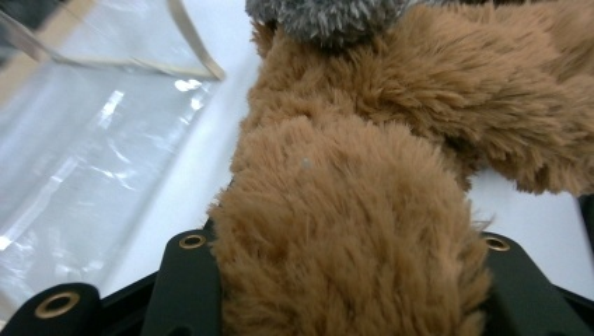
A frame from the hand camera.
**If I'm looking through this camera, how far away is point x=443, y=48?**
0.131 meters.

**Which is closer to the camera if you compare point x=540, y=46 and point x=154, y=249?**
Point x=540, y=46.

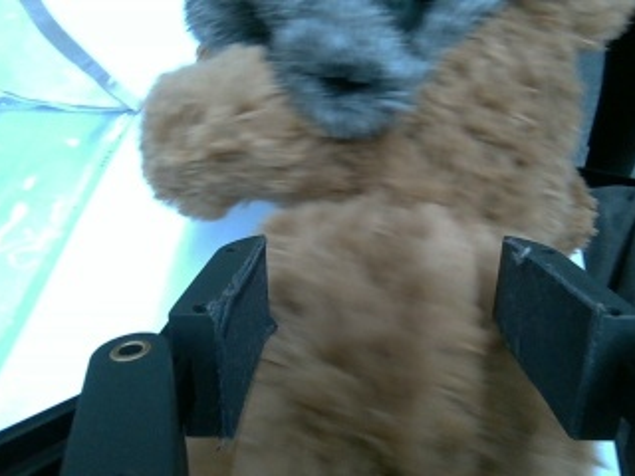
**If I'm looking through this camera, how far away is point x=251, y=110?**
0.150 meters.

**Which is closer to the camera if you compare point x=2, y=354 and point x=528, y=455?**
Point x=528, y=455.

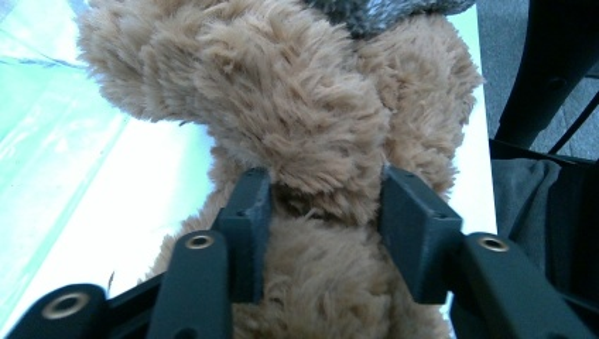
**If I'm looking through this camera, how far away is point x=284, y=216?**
0.103 meters.

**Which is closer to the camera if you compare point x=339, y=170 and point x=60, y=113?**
Point x=339, y=170.

